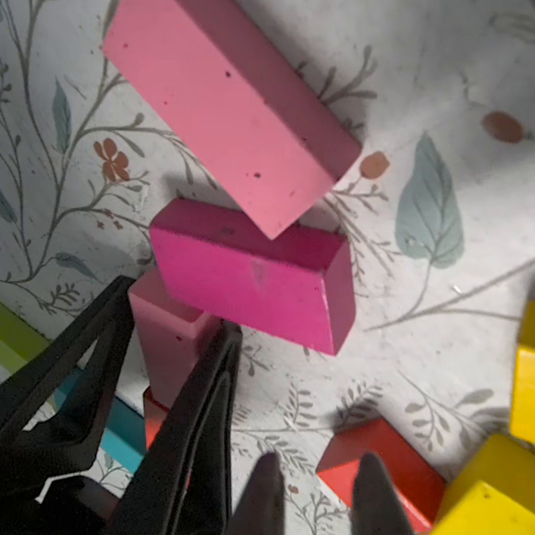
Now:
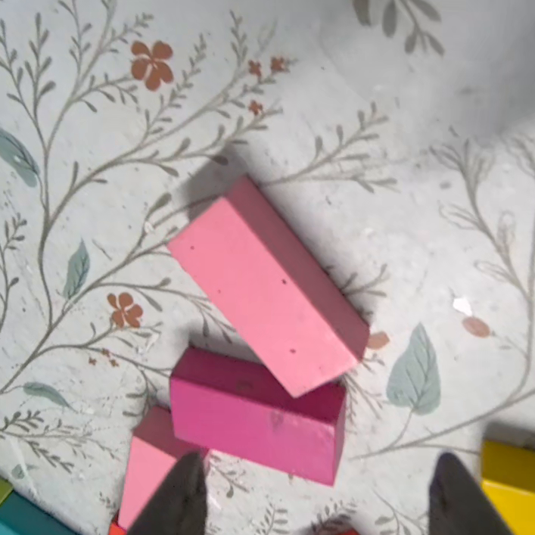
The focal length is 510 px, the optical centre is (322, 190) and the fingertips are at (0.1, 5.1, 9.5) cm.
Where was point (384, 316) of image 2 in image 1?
[377, 128]
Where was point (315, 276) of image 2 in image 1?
[281, 77]
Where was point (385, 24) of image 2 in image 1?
out of view
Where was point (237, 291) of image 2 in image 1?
[185, 101]
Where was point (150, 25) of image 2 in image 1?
out of view
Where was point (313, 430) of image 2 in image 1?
[303, 283]
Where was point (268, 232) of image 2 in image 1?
[206, 12]
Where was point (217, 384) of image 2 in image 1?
[197, 232]
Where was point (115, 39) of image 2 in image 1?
out of view
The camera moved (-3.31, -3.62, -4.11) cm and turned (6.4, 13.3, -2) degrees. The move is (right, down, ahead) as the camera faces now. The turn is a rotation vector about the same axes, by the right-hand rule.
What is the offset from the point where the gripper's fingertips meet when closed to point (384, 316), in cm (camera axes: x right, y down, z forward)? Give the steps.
Match in image 1: (377, 128)
Lens distortion: small, but non-square pixels can throw off triangulation
Estimated depth: about 15.8 cm
Right of the camera: about 1.9 cm
Down from the camera: about 3.7 cm
Offset = (right, down, depth) - fingertips = (1.9, 3.7, 15.8) - (0.1, 5.1, 9.5) = (1.8, -1.4, 6.3) cm
Between the fingers? no
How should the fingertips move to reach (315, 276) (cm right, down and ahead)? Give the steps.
Match in image 1: (281, 77)
Lens distortion: small
Corrected for the turn = (281, 77) rotated by (-6.4, -13.3, 2) degrees = (162, 129)
Disparity in x = 162 - 315 = -153 px
Pixels from centre = 162 - 322 = -160 px
Depth = (focal length * move right - pixels from centre * move ahead) / disparity = (510 * (-3.31) - (-160) * (-4.11)) / (-153) = (-1688.1 - 657.6) / (-153) = -2345.7 / (-153) = 15.3 cm
Right of the camera: about -0.2 cm
Down from the camera: about 2.4 cm
Offset = (right, down, depth) - fingertips = (-0.2, 2.4, 15.3) - (0.1, 5.1, 9.5) = (-0.3, -2.7, 5.8) cm
Between the fingers? no
